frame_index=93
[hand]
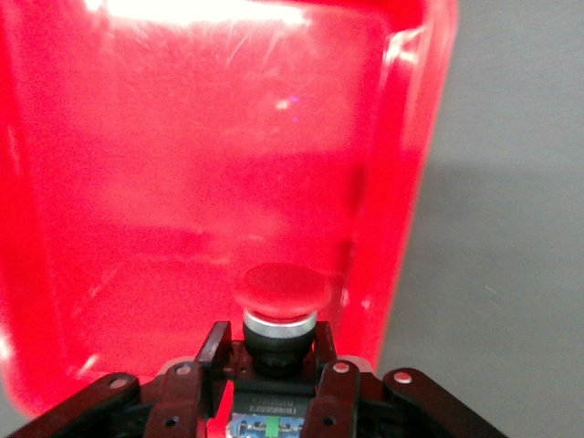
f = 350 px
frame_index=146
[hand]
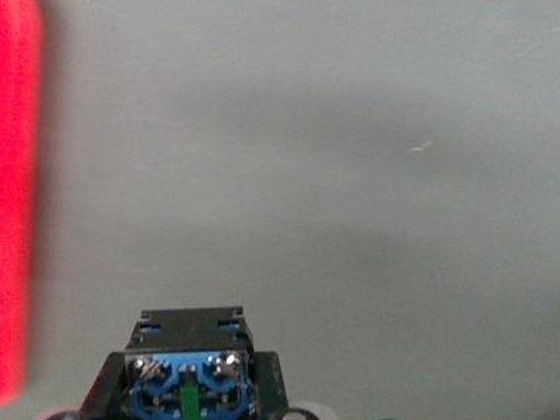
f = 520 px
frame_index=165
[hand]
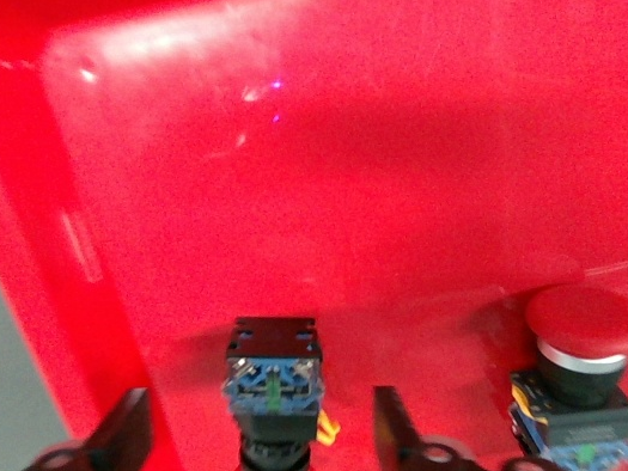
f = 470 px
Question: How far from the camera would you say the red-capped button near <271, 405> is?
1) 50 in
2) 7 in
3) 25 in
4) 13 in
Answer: 2

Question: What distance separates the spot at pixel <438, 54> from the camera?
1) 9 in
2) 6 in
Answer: 2

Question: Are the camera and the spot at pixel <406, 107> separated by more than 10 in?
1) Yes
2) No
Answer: 2

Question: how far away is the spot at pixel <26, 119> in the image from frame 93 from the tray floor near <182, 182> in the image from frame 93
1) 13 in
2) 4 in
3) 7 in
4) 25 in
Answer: 2

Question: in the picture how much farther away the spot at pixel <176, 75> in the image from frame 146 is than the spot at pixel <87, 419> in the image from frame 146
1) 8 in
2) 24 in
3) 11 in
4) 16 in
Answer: 1

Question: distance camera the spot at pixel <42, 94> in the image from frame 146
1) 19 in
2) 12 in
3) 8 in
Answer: 2

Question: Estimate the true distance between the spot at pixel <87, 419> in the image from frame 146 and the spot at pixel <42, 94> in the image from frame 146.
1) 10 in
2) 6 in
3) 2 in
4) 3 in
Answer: 1

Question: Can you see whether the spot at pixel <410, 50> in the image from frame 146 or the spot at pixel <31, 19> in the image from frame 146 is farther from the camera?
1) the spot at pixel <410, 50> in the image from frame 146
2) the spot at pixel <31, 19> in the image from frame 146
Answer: 1

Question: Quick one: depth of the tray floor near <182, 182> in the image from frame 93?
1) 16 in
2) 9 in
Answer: 2

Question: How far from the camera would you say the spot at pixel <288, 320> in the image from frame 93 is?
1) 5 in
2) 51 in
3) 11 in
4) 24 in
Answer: 1

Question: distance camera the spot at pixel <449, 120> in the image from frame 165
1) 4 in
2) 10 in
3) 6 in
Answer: 3

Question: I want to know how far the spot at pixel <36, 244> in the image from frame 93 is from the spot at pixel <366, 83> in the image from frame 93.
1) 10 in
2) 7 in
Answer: 1

